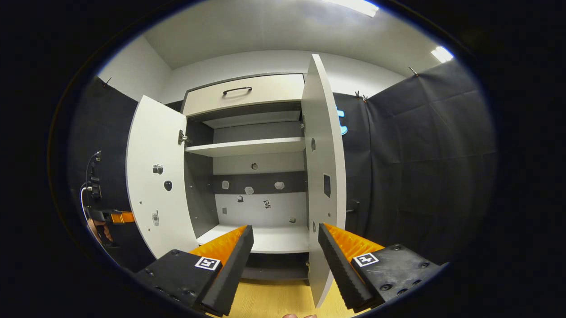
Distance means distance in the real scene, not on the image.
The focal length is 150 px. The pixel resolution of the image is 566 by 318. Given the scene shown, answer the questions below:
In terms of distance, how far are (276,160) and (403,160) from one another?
2.317 feet

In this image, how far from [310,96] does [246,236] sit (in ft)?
0.88

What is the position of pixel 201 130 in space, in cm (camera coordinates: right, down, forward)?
(-31.1, -12.3, 47.7)

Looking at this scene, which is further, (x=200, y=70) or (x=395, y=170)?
(x=200, y=70)

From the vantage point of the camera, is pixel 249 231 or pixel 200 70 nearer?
pixel 249 231

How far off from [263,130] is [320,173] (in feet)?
1.43

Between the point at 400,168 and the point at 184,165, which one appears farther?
the point at 400,168

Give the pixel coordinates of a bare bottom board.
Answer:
(272, 239)

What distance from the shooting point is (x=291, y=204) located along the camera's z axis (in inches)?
23.21

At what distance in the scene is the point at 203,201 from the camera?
1.556 ft

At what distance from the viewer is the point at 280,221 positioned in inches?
22.81

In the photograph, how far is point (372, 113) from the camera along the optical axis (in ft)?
2.78

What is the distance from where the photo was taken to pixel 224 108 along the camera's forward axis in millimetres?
360

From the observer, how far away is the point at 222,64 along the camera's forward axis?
103.1cm

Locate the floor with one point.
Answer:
[272, 302]

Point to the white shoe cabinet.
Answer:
(256, 149)

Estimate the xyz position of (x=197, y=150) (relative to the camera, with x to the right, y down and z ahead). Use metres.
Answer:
(-0.261, -0.032, 0.386)

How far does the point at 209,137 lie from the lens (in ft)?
1.80

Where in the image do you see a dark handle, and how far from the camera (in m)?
(249, 88), 0.358 m

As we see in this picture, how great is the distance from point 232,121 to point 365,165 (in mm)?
818

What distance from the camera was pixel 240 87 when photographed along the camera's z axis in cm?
35.2
